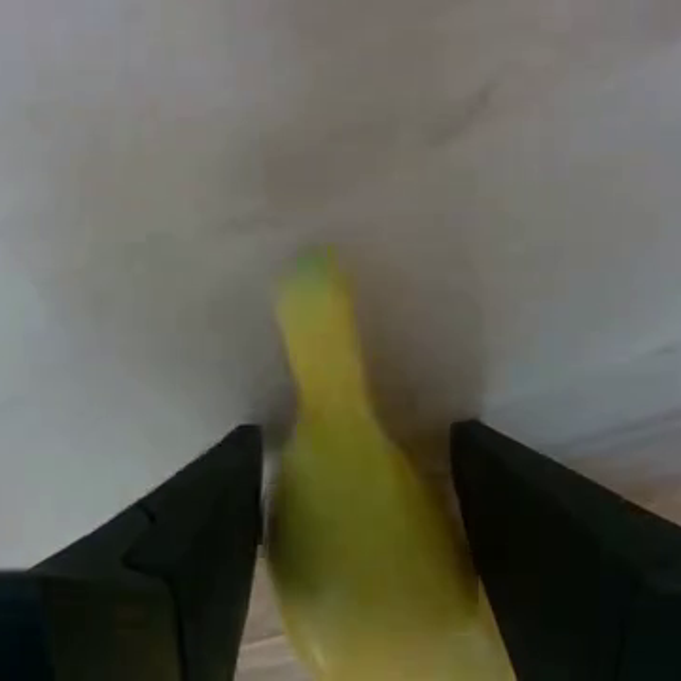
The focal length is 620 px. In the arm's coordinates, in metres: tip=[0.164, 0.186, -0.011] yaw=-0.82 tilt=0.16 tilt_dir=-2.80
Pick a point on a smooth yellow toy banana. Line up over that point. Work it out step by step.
Smooth yellow toy banana: pixel (379, 593)
Going straight down, the gripper lands at: (359, 453)
Offset right in the picture ≈ 0.003 m
Offset up in the picture ≈ -0.010 m
Picture right, in the arm's axes = (cos(yaw), sin(yaw)) = (cos(-0.82), sin(-0.82)) = (0.682, -0.731)
Picture up, in the arm's axes = (-sin(yaw), cos(yaw)) = (0.731, 0.682)
Move = offset right * picture right + offset up * picture up = 0.003 * (0.682, -0.731) + (-0.010) * (0.731, 0.682) = (-0.005, -0.009) m
Target = tip + move = (0.164, 0.186) + (-0.005, -0.009) = (0.159, 0.177) m
Distance to move = sqrt((-0.005)^2 + (-0.009)^2) = 0.010 m
Lined up before the move (within 0.02 m)? 0.010 < 0.02, so yes
